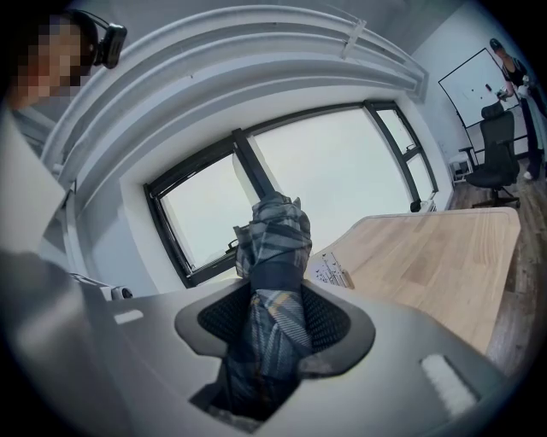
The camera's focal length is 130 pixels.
[INFO] the surface at column 302, row 291 camera range: 9.0 cm
[INFO] the surface at column 217, row 167 or the surface at column 387, row 223 in front: the surface at column 387, row 223
[INFO] estimated depth of the folded plaid umbrella at column 274, row 239: 9.8 cm
[INFO] 3D distance between the folded plaid umbrella at column 274, row 239 and the surface at column 252, row 240: 1.8 cm
[INFO] the surface at column 308, row 148 range from camera: 106.9 cm
[INFO] viewer distance to the surface at column 391, row 266: 29.1 cm
[INFO] Distance (the surface at column 387, row 223, the surface at column 308, row 148): 89.4 cm
